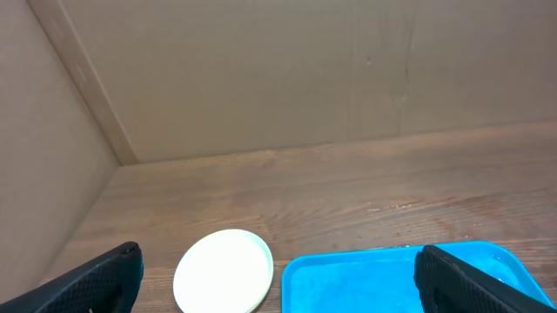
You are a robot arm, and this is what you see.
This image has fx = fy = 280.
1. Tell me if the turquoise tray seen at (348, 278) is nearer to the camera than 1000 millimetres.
yes
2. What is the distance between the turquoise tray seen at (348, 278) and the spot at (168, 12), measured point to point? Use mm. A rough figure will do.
Best guess: 687 millimetres.
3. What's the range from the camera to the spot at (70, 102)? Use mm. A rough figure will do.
I'd estimate 752 millimetres.
